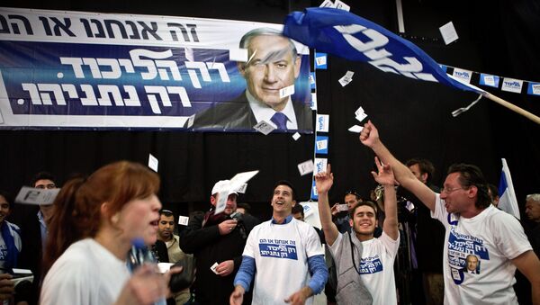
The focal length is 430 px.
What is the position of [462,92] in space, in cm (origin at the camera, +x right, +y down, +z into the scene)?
(337, -106, 757)

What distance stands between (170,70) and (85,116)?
4.47 feet

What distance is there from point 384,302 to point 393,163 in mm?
1007

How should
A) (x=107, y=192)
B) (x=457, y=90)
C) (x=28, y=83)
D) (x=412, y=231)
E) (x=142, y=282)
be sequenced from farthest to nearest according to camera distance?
(x=457, y=90)
(x=28, y=83)
(x=412, y=231)
(x=107, y=192)
(x=142, y=282)

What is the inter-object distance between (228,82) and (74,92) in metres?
2.19

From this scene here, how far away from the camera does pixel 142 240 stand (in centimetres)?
142

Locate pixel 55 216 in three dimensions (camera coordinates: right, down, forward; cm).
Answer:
(-77, 23, 154)

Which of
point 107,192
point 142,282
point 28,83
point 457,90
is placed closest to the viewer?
point 142,282

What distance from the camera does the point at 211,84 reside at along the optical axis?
6500mm

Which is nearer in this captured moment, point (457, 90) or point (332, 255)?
point (332, 255)

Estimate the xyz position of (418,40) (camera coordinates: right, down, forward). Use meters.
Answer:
(2.57, -1.95, 7.50)

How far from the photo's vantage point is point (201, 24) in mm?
6586

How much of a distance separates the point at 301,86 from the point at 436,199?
3824 millimetres

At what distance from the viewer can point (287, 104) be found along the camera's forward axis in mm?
6656

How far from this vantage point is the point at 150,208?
145 centimetres

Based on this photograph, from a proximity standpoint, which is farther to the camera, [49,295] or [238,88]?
[238,88]

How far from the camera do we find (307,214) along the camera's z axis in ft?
20.6

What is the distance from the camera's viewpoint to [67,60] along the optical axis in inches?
241

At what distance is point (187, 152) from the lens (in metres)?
6.38

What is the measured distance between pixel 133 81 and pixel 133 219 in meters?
5.27

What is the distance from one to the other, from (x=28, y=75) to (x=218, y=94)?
2.63 m

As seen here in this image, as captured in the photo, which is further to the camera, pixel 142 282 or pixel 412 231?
pixel 412 231

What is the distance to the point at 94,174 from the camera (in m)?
1.47
